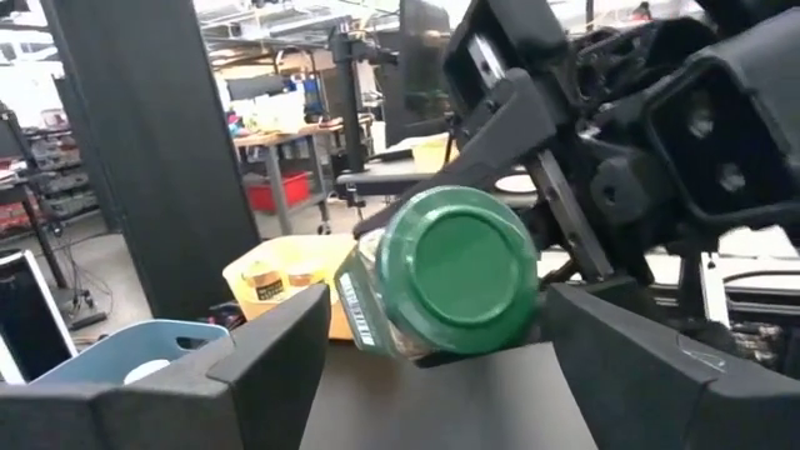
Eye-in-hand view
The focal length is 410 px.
<question>Determine the left-right offset of the green lid from the fingertips. Measure in centimeters. Leave out the unit. Positive means right.</question>
<answer>0.4</answer>
<question>Depth estimate for the green lid, please. Measure in centimeters. Leave out the unit.</question>
<answer>11.1</answer>
